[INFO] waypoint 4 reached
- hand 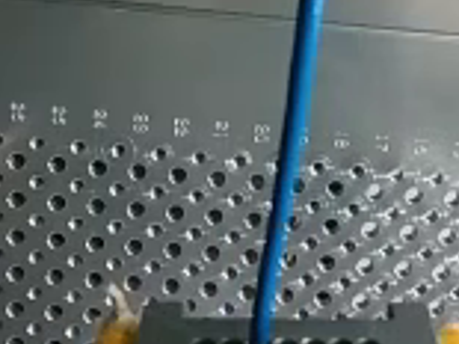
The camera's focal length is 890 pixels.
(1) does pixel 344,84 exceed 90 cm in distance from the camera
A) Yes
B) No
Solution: B) No
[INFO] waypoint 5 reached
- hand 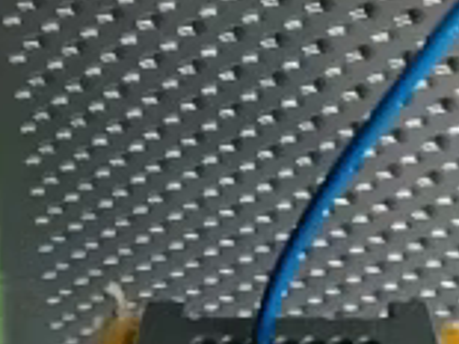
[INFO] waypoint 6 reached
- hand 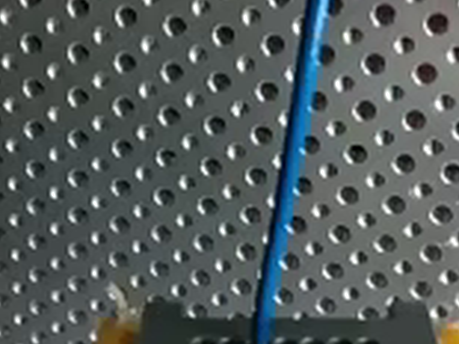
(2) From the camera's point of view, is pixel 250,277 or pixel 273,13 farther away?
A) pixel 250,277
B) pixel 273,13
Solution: A) pixel 250,277
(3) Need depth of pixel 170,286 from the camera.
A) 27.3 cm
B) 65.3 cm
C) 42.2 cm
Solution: C) 42.2 cm
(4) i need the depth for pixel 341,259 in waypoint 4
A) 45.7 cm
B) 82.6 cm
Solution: A) 45.7 cm
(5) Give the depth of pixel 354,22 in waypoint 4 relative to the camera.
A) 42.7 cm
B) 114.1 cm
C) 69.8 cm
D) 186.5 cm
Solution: A) 42.7 cm
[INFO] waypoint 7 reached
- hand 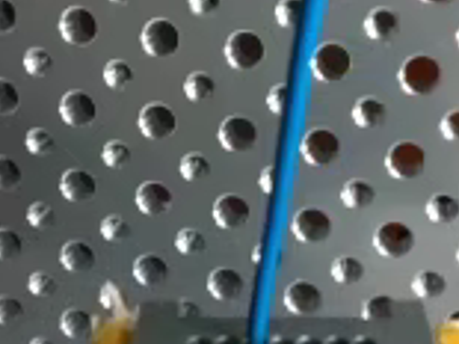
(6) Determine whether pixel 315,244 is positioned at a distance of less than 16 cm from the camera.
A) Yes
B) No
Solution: B) No
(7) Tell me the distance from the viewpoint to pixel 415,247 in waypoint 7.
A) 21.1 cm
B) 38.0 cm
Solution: A) 21.1 cm
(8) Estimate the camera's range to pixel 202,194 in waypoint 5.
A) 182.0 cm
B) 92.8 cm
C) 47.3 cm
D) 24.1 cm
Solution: C) 47.3 cm
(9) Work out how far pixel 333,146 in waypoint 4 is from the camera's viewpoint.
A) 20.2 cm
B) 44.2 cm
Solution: B) 44.2 cm
